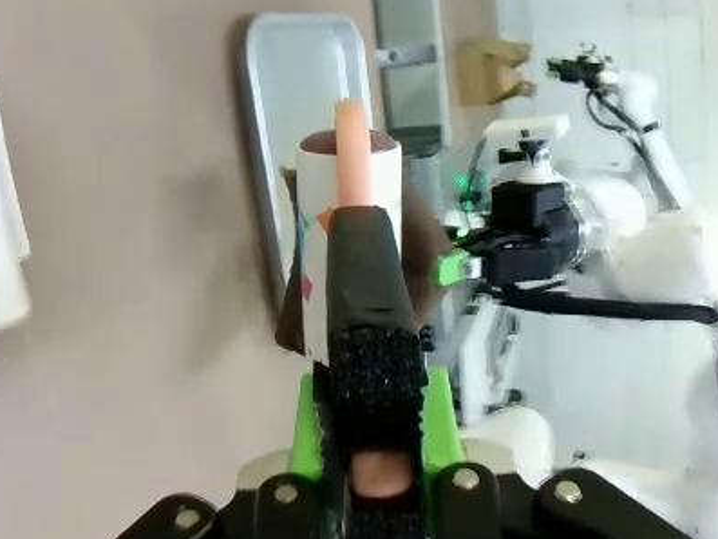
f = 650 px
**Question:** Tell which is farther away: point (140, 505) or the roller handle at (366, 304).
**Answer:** point (140, 505)

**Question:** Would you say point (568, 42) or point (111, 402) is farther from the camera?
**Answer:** point (568, 42)

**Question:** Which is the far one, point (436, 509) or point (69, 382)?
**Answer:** point (69, 382)

